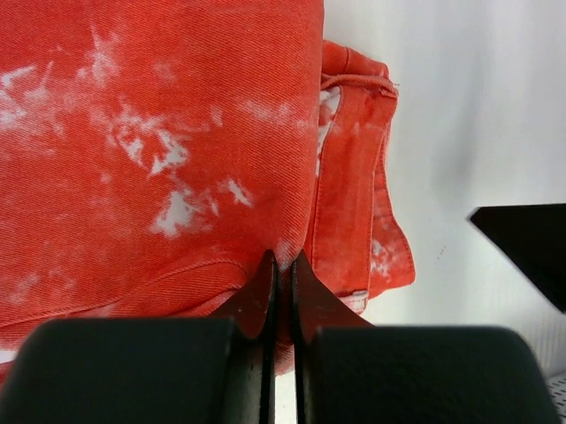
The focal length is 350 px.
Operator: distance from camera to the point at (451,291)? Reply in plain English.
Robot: The picture puts the point at (451,291) at a depth of 13 inches.
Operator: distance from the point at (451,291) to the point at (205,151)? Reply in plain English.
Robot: The vector from the point at (451,291) to the point at (205,151) has a length of 11 inches.
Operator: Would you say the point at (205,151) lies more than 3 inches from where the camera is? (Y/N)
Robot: Y
